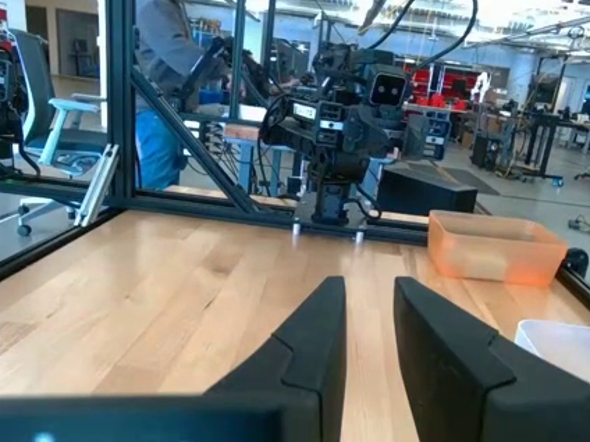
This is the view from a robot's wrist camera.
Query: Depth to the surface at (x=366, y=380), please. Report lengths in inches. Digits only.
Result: 15.9
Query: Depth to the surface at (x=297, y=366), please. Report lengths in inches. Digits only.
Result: 2.6
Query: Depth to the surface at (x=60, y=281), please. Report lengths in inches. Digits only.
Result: 21.0
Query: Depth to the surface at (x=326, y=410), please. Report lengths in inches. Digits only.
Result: 2.7
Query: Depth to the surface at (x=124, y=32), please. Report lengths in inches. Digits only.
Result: 28.3
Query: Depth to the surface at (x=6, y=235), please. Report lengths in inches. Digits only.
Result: 106.2
